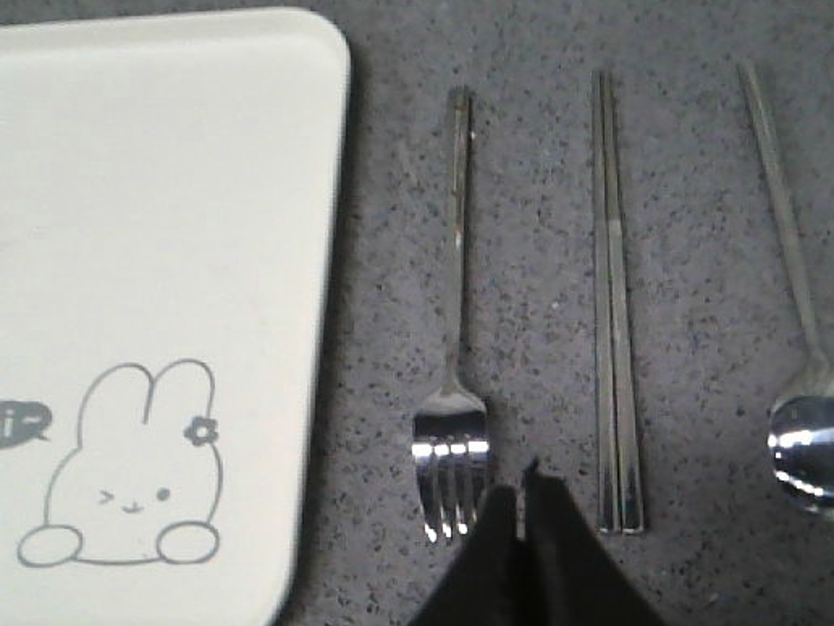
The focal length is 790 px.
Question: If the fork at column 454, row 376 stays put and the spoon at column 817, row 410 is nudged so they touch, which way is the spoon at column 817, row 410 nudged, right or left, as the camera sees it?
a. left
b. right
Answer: a. left

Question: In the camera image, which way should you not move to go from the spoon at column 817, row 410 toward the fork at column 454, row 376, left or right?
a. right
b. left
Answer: a. right

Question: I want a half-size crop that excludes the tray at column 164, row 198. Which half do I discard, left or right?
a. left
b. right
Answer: a. left

